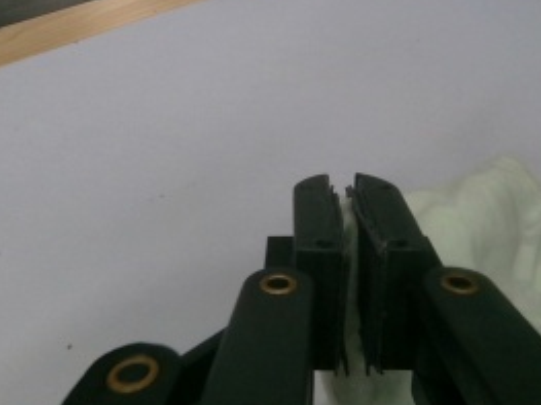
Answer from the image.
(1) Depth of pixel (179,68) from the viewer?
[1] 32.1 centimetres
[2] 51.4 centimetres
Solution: [1] 32.1 centimetres
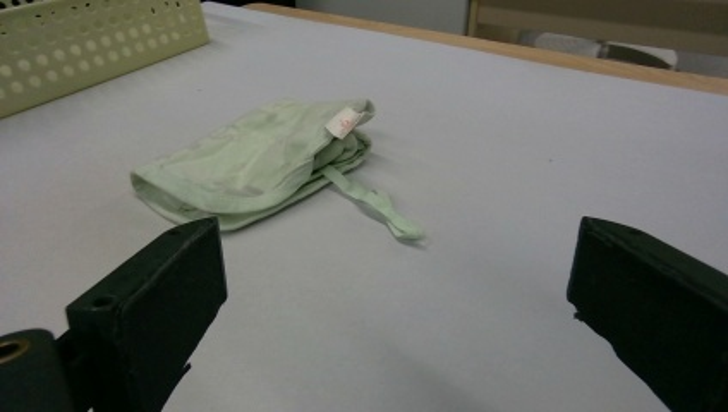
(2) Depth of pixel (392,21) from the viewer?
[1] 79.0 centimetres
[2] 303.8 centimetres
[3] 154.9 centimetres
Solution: [3] 154.9 centimetres
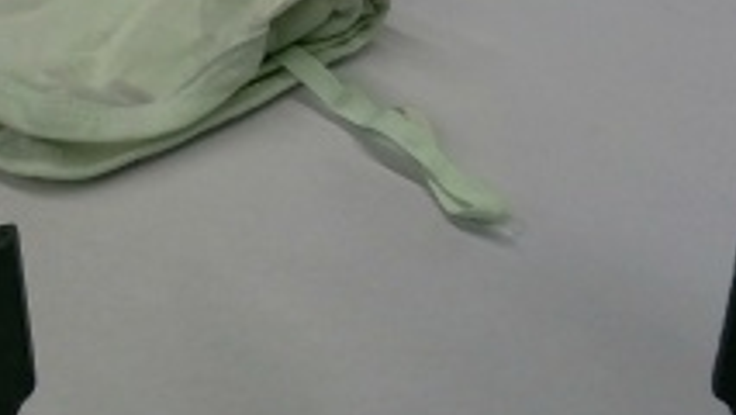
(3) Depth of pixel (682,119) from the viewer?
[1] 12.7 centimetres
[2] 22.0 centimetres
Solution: [2] 22.0 centimetres
